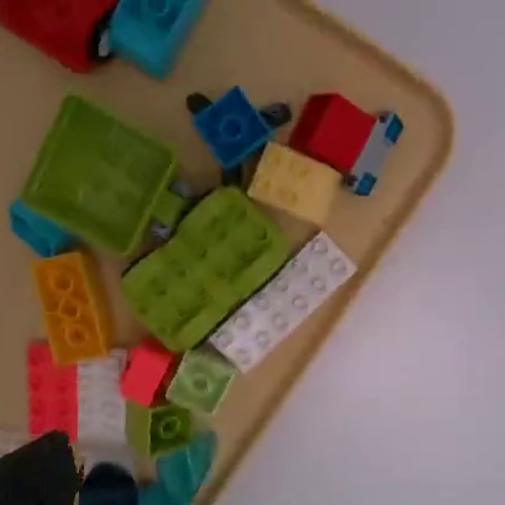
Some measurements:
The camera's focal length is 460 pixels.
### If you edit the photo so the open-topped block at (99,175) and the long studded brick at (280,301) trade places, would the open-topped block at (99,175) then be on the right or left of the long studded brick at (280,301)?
Right

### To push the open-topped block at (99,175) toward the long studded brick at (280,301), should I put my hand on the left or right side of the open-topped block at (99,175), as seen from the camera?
Left

